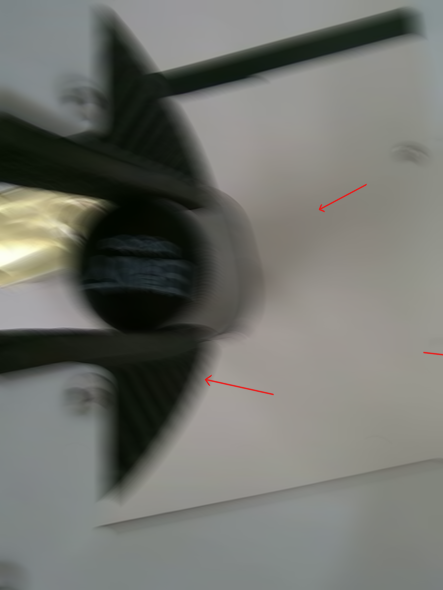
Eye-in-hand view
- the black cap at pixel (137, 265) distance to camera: 4 inches
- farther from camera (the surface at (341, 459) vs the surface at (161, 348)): the surface at (341, 459)
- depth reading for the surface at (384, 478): 10 inches
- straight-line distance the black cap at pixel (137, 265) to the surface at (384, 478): 10 inches
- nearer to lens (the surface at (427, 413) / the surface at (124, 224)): the surface at (124, 224)
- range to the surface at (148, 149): 3 inches
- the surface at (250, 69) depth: 10 inches
